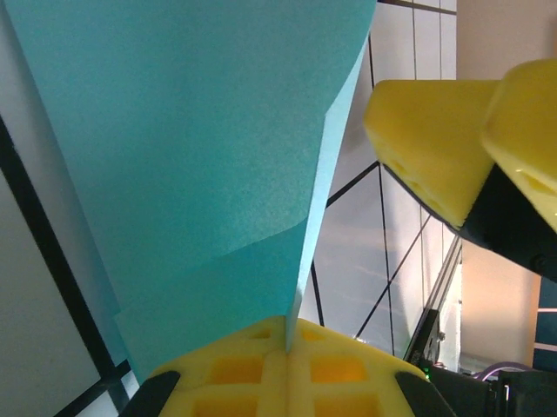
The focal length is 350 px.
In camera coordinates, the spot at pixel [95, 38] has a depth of 3.0 in.
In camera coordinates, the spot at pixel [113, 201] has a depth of 3.3 in.
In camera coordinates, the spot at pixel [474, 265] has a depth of 22.8 in.
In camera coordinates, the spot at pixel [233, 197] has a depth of 4.2 in.
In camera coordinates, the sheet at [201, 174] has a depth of 4.0 in.
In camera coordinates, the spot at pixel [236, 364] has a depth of 2.8 in.
